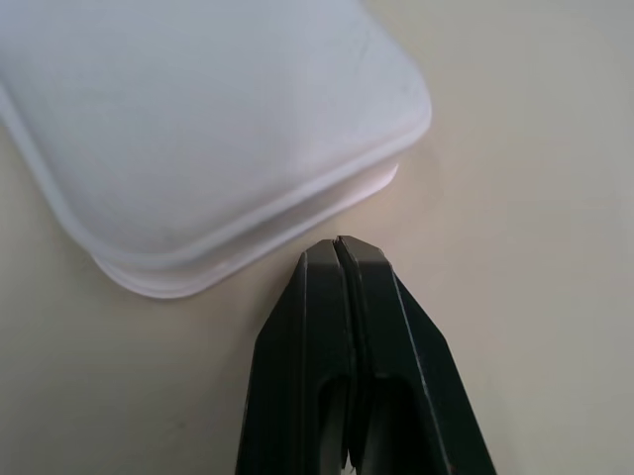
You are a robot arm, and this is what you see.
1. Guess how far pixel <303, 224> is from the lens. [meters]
It's 0.094 m away.
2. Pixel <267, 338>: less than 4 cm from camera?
No
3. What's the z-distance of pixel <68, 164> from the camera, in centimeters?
7.7 cm, roughly.
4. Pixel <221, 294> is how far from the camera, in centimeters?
The depth is 9.1 cm.
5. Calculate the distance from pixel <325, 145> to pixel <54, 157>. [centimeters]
5.7 cm
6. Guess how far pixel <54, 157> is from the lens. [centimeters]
7.8 cm, roughly.
